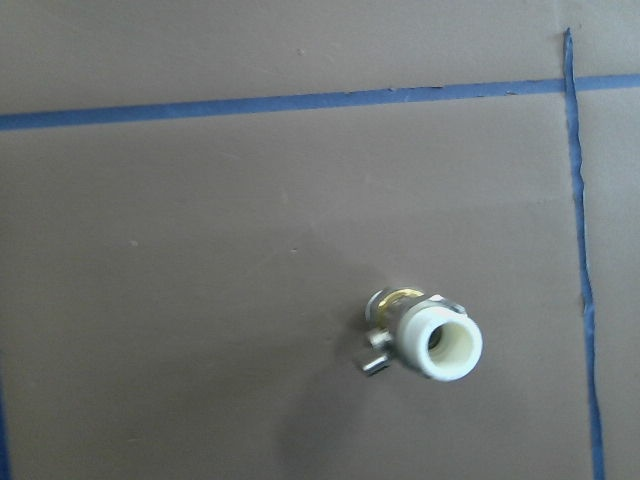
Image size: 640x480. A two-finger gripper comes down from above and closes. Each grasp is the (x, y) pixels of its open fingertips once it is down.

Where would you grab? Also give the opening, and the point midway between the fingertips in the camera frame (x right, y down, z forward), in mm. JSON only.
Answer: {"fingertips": [[403, 280], [420, 386]], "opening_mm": 58, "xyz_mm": [49, 49, 250]}

